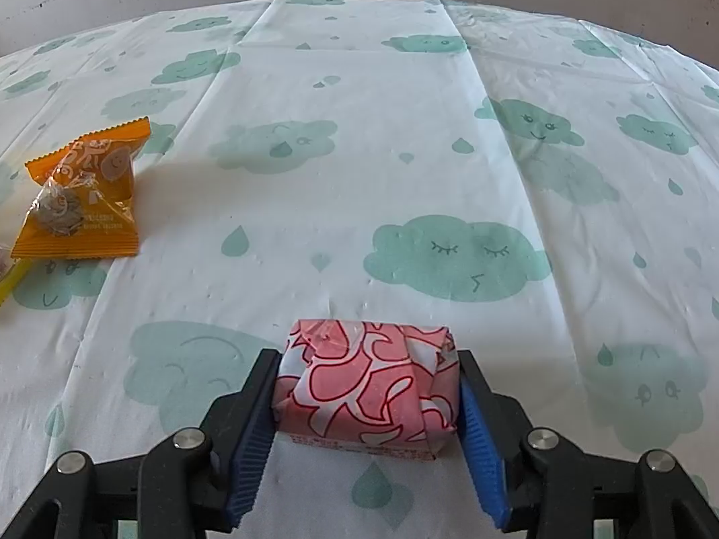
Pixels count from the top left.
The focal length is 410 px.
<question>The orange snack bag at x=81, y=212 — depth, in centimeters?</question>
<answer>14.8 cm</answer>
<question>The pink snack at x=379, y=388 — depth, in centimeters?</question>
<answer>9.7 cm</answer>
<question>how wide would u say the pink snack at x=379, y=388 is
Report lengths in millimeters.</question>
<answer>47 mm</answer>
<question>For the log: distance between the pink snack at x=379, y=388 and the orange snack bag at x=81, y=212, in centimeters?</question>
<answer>14.5 cm</answer>
